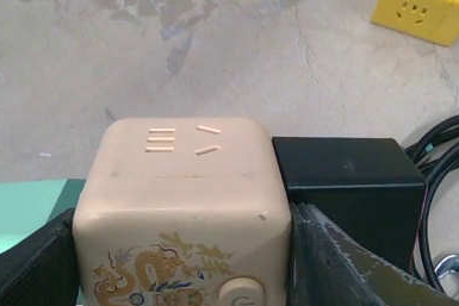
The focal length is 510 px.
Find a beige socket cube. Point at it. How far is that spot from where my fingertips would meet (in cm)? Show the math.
Where the fingertips would meet: at (193, 212), depth ≈ 14.8 cm
Beige socket cube: at (183, 212), depth ≈ 12.6 cm
Ahead = object depth - fingertip depth = 12.6 - 14.8 = -2.2 cm
Right of the fingertips ≈ -0.1 cm
Down from the fingertips ≈ -0.3 cm
Total distance = √(ahead² + right² + down²) = √((-2.2)² + (-0.1)² + (-0.3)²) = 2.2 cm
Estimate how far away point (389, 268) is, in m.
0.099
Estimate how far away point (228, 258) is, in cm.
13.0
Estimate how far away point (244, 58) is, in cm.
36.9
